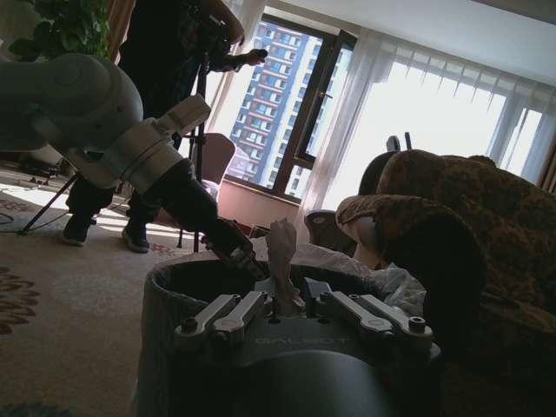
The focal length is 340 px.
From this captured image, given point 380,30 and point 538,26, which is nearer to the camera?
point 538,26

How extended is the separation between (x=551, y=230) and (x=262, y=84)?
2.93 metres

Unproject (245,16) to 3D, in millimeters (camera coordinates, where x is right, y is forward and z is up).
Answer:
(-289, 3409, 1971)

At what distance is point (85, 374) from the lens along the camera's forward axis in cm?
79.0

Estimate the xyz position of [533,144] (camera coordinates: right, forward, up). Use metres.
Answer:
(2.454, 3.170, 0.632)

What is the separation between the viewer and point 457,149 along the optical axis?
323.9 cm

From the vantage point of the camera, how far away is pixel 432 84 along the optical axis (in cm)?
323.2

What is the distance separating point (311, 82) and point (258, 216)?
5.024 ft

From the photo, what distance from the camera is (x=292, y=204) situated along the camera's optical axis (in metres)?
3.58

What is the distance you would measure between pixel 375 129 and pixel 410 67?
0.68 metres

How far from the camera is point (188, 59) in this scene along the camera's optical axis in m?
1.62

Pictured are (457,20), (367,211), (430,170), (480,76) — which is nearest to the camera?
(367,211)

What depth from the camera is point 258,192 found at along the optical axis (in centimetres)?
362.1

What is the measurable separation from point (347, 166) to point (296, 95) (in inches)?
37.98

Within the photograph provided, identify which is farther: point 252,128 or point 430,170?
point 252,128

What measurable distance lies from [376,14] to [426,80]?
0.79m

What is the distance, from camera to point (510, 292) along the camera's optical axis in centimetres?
126.9

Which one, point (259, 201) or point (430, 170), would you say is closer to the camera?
point (430, 170)

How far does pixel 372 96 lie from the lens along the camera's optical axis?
129.47 inches

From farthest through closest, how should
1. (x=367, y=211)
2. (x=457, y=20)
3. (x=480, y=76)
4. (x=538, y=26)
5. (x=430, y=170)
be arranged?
(x=480, y=76), (x=457, y=20), (x=538, y=26), (x=430, y=170), (x=367, y=211)

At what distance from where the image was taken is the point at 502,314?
89.7cm

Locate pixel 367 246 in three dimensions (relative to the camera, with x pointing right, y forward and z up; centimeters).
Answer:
(29.2, 106.4, -10.9)

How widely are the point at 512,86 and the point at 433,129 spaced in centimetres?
81.2
